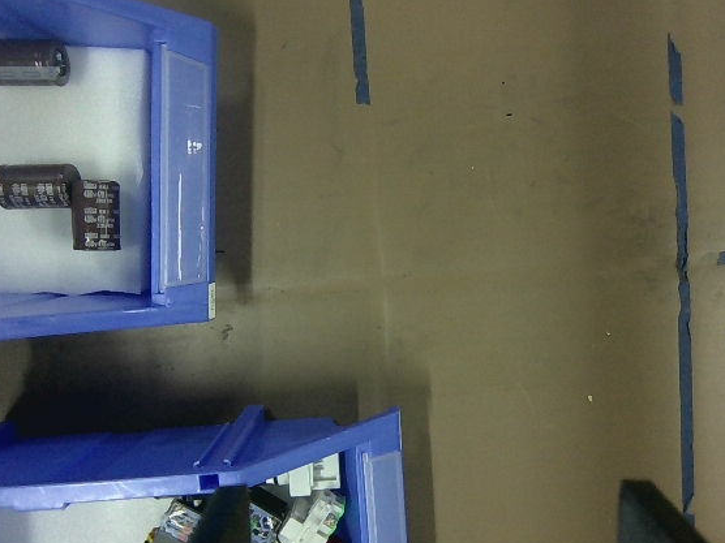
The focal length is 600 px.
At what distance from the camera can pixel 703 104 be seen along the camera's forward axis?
444mm

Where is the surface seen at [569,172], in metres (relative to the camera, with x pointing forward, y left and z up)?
(0.449, -0.156, 0.075)

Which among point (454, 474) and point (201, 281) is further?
point (454, 474)

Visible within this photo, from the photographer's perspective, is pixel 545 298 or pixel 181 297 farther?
pixel 545 298

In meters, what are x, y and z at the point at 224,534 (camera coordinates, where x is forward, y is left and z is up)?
(0.120, 0.027, -0.052)

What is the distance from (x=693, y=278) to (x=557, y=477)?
0.613 feet

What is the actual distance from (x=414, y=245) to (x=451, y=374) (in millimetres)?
103

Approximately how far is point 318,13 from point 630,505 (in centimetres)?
40.3

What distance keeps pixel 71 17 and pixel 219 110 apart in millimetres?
108

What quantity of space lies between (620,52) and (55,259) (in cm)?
43.1

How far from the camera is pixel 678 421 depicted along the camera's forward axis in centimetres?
46.1

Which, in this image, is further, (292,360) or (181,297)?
(292,360)

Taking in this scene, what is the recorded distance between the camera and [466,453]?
1.522 ft

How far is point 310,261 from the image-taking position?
0.455 meters

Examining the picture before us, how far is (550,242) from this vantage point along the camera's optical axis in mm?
452

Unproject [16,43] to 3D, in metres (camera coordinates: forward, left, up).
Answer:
(0.398, 0.223, 0.147)

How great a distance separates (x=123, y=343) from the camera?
0.461 meters

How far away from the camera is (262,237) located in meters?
0.455

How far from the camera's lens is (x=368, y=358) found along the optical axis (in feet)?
1.509

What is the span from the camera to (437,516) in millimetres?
468

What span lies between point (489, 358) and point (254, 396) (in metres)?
0.182
